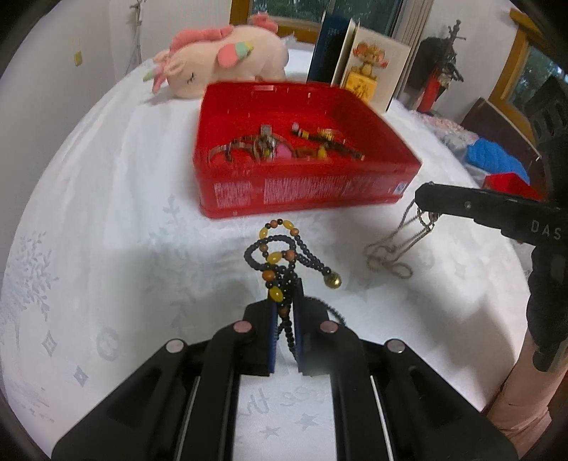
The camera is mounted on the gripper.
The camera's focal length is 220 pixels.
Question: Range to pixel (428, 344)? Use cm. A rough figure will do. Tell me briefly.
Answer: Depth: 16 cm.

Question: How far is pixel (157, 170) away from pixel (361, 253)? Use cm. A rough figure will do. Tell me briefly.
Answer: About 26 cm, straight-line.

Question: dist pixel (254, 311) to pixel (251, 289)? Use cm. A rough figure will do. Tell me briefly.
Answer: About 9 cm.

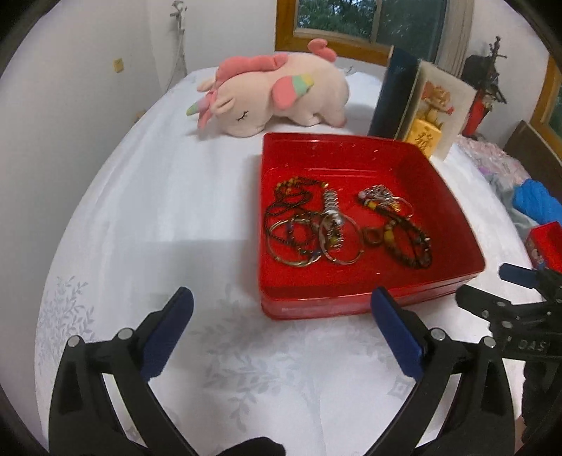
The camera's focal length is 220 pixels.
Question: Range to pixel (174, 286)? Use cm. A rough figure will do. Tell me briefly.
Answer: Depth: 21 cm.

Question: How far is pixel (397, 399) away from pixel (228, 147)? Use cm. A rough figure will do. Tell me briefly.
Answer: About 44 cm, straight-line.

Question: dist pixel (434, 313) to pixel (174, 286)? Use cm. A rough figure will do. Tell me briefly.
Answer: About 31 cm.

